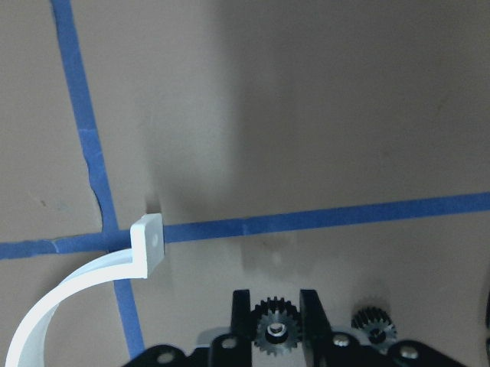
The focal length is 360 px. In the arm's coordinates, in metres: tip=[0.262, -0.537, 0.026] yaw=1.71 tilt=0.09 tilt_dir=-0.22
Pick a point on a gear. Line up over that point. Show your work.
Gear: at (276, 316)
Spot straight below the gripper: (272, 279)
Error right in the image ~ 0.000 m
Error up in the image ~ 0.010 m, ignoring height (the point only appears below the landing spot because of the viewpoint)
Image right, in the arm's axes = (cos(yaw), sin(yaw)) = (cos(1.71), sin(1.71)) = (-0.139, 0.990)
Image up, in the arm's axes = (-sin(yaw), cos(yaw)) = (-0.990, -0.139)
Move = error right * image right + error up * image up = 0.000 * (-0.139, 0.990) + 0.010 * (-0.990, -0.139) = (-0.010, -0.001) m
New position = tip + move = (0.262, -0.537) + (-0.010, -0.001) = (0.252, -0.538) m
Distance to move = sqrt((-0.010)**2 + (-0.001)**2) = 0.010 m
Already lined up (within 0.02 m)? 0.010 < 0.02, so yes
